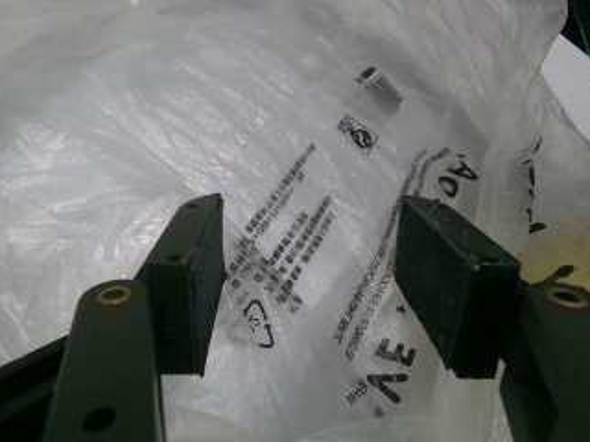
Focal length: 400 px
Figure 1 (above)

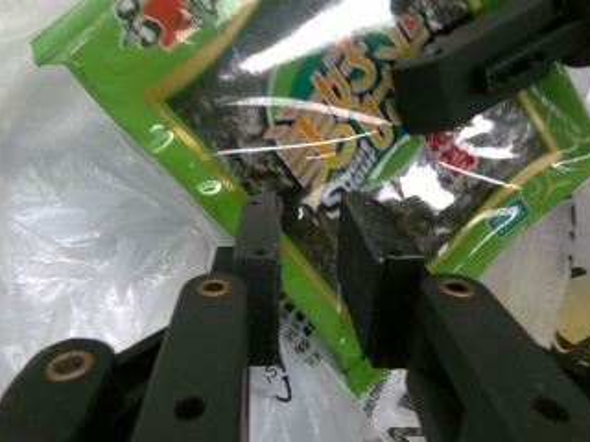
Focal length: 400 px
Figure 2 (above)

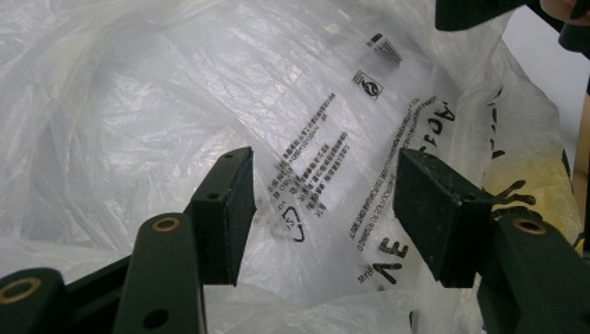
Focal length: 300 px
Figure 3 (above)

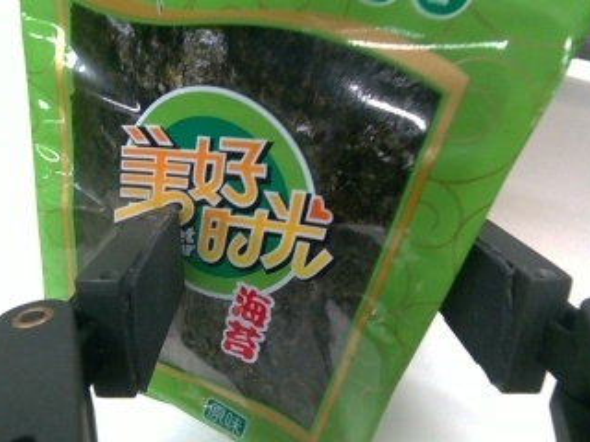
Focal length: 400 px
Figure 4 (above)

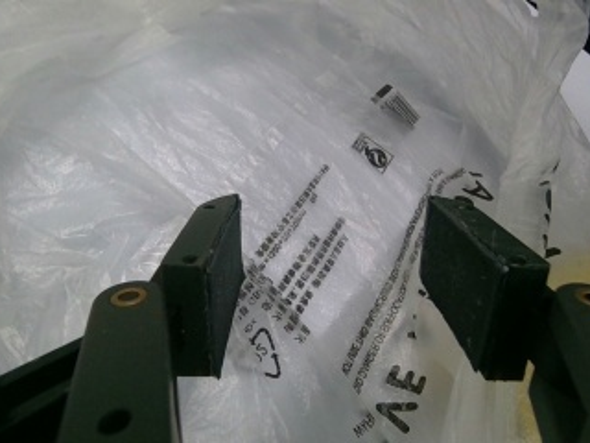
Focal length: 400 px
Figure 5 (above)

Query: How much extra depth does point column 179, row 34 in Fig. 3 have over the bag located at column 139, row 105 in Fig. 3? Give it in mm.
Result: 26 mm
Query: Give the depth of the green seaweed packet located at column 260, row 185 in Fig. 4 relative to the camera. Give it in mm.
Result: 86 mm
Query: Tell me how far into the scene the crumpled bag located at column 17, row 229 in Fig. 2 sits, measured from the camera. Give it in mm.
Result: 119 mm
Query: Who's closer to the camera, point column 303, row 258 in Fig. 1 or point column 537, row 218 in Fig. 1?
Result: Point column 303, row 258 in Fig. 1
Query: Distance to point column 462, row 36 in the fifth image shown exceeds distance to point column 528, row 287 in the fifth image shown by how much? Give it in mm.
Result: 213 mm
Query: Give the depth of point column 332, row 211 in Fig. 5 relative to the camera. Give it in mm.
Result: 183 mm
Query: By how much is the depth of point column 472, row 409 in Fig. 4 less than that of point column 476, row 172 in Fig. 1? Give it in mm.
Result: 107 mm
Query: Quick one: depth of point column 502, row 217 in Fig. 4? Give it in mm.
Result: 130 mm
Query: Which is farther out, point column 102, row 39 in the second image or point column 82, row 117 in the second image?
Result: Point column 82, row 117 in the second image
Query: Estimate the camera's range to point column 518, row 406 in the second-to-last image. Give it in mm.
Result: 130 mm
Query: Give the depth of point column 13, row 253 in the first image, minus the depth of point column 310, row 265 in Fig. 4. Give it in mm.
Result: 43 mm
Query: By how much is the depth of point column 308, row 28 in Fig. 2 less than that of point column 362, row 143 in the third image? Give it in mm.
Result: 58 mm
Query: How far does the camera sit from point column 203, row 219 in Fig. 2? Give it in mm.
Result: 148 mm
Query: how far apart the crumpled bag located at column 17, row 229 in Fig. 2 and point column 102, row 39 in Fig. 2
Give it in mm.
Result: 64 mm
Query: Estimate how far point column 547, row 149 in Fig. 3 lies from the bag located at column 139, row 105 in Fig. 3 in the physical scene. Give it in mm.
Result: 219 mm
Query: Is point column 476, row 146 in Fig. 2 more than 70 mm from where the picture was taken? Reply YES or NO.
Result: YES
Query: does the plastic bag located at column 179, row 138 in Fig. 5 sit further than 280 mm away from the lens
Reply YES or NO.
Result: NO
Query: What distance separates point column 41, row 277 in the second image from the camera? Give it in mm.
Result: 116 mm
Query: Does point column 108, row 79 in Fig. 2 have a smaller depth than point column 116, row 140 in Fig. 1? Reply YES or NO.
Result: YES
